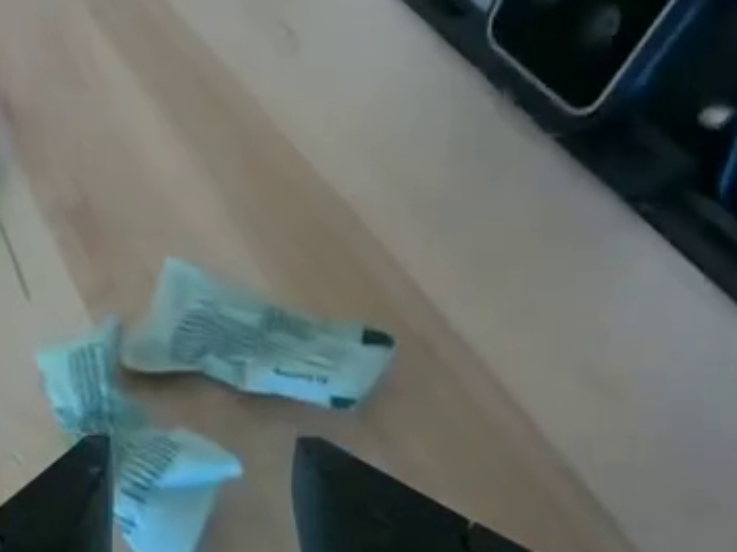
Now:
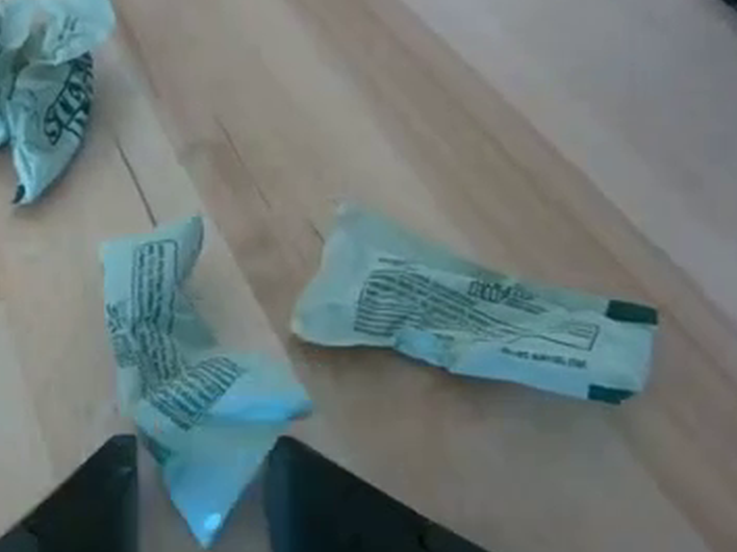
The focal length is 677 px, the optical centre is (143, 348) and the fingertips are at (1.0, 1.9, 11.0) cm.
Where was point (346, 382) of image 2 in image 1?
[163, 400]
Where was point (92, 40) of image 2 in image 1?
out of view
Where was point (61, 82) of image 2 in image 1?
out of view
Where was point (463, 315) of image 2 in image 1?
[253, 343]
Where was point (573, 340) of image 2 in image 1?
[323, 361]
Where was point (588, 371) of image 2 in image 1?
[329, 386]
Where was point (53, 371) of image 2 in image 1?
out of view
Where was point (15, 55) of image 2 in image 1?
out of view
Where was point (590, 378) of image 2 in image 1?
[331, 390]
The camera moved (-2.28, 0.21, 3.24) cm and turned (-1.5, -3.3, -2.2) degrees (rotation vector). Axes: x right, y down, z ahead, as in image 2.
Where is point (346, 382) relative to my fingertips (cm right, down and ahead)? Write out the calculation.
In image 1: (163, 400)
Lens distortion: small
Without the rotation = (163, 400) rotated by (1.5, 3.3, 2.2) degrees = (200, 384)
Parallax in x = 200 - 346 = -146 px
Pixels from centre = 200 - 143 = 57 px
Depth = (focal length * move right - pixels from centre * move ahead) / parallax = (677 * (-2.28) - 57 * 3.24) / (-146) = (-1543.56 - 184.68) / (-146) = -1728.24 / (-146) = 11.8 cm
Right of the camera = (x - centre x) * depth / focal length = (346 - 143) * 11.8 / 677 = 3.5 cm
Down from the camera = (y - centre y) * depth / focal length = (382 - 348) * 11.8 / 677 = 0.6 cm
Offset = (right, down, depth) - fingertips = (3.5, 0.6, 11.8) - (1.0, 1.9, 11.0) = (2.5, -1.3, 0.8) cm
If I closed now, would that point be between the fingertips? maybe
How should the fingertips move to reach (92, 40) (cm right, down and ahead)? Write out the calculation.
In image 1: out of view, so can't triangulate
Depth: about 14.8 cm
Right of the camera = (x - centre x) * depth / focal length = (92 - 143) * 14.8 / 677 = -1.1 cm
Down from the camera = (y - centre y) * depth / focal length = (40 - 348) * 14.8 / 677 = -6.7 cm
Offset = (right, down, depth) - fingertips = (-1.1, -6.7, 14.8) - (1.0, 1.9, 11.0) = (-2.1, -8.6, 3.8) cm
If I closed now, would that point be between the fingertips? no
